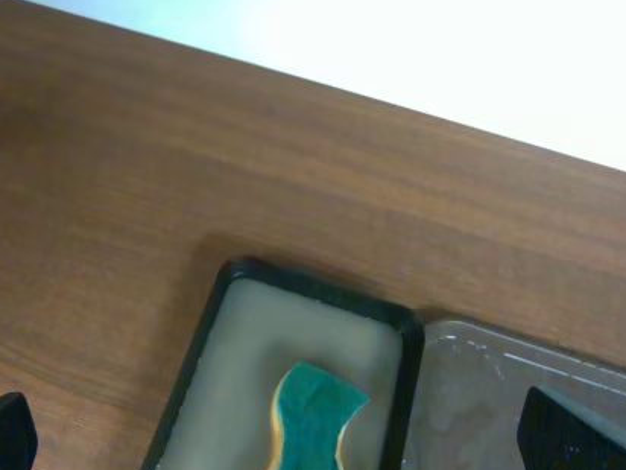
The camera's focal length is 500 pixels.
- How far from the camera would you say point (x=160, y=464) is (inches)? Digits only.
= 15.0
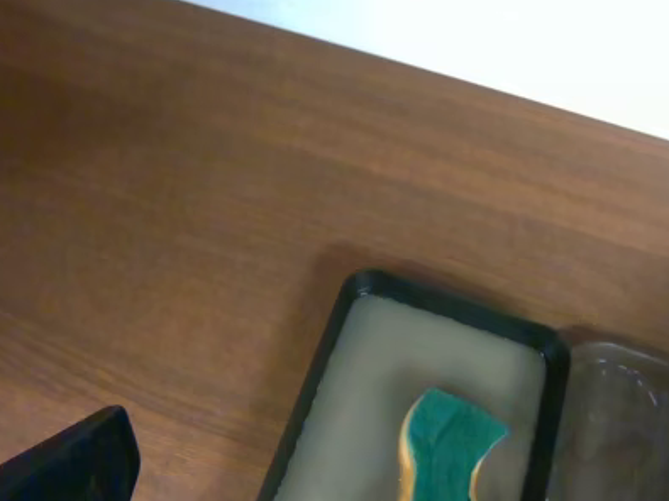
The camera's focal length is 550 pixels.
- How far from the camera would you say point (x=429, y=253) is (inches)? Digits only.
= 19.6
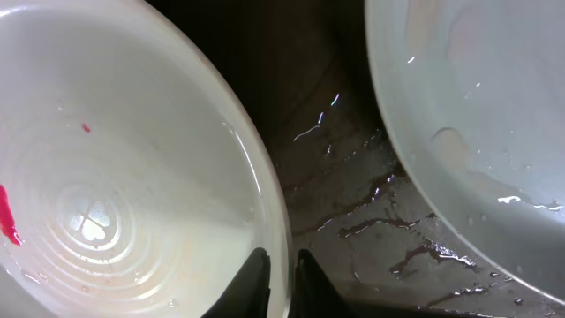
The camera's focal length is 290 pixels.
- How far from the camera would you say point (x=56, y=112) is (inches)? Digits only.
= 4.5
